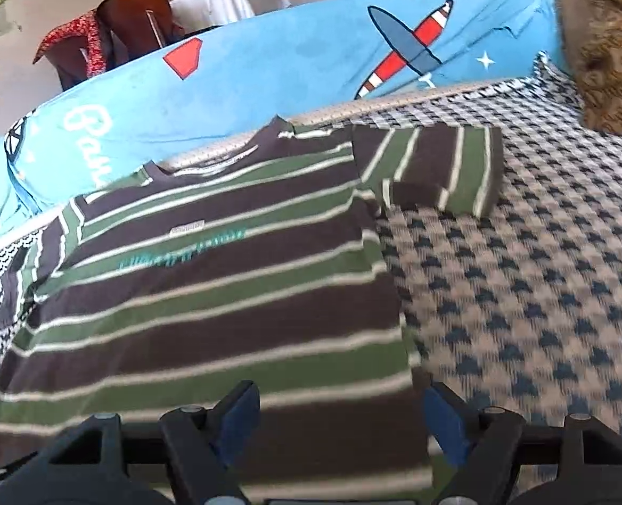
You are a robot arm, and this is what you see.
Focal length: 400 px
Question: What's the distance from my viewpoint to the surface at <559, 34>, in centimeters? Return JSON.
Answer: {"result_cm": 43.4}

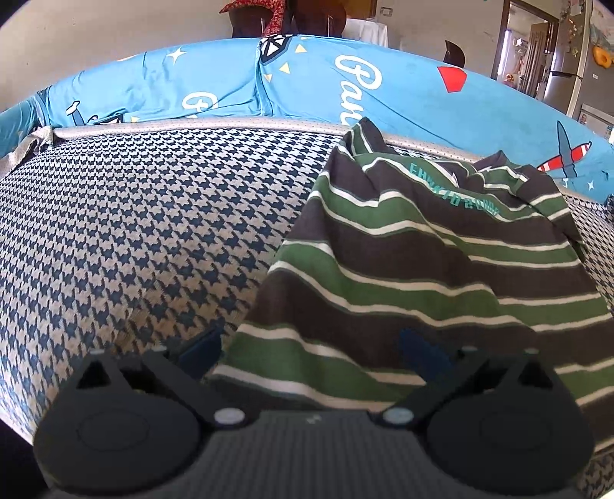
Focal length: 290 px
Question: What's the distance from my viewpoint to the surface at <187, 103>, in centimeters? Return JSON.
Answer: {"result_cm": 45.4}

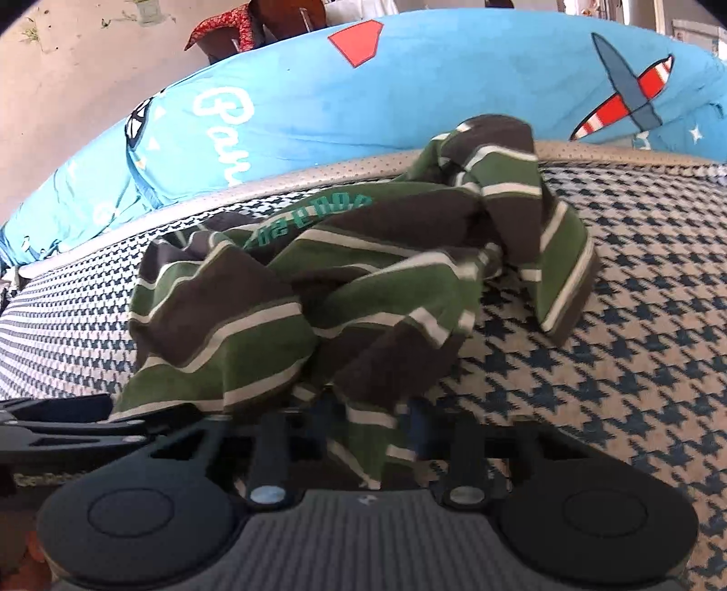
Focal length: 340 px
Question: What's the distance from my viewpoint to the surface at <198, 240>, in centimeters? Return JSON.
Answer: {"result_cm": 22.3}

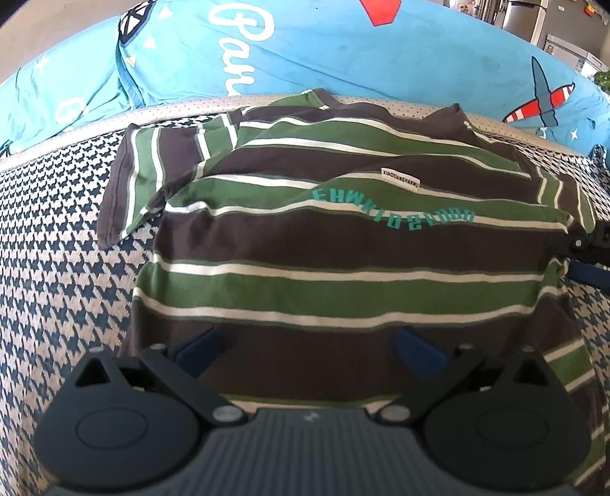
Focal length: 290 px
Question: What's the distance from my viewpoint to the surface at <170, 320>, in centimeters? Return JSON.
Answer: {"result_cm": 15.9}

